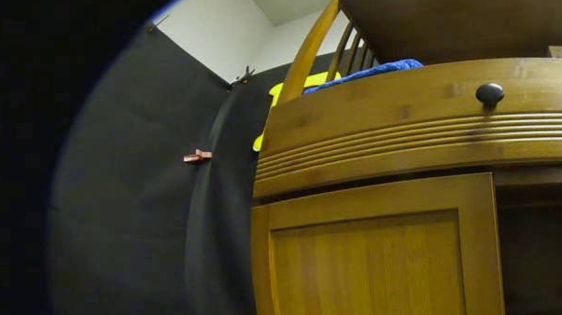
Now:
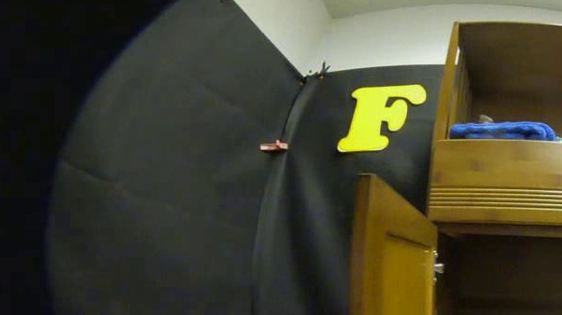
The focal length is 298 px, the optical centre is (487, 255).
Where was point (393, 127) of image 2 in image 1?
hidden
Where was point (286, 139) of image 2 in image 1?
[209, 147]
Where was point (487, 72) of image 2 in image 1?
[390, 40]
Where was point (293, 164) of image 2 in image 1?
[216, 171]
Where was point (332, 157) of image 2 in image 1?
[249, 157]
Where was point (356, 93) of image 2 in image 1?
[272, 90]
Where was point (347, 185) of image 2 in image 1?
hidden
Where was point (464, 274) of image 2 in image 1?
hidden
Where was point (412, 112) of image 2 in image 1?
hidden
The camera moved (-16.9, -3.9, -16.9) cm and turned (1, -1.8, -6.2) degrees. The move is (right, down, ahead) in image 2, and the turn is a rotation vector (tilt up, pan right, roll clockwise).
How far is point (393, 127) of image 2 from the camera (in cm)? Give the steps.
Same point in image 1: hidden, so can't triangulate
Depth by eye ≈ 91.5 cm
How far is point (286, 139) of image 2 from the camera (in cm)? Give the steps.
Same point in image 1: (209, 147)
Lens distortion: too large to triangulate
Depth by eye ≈ 85.1 cm
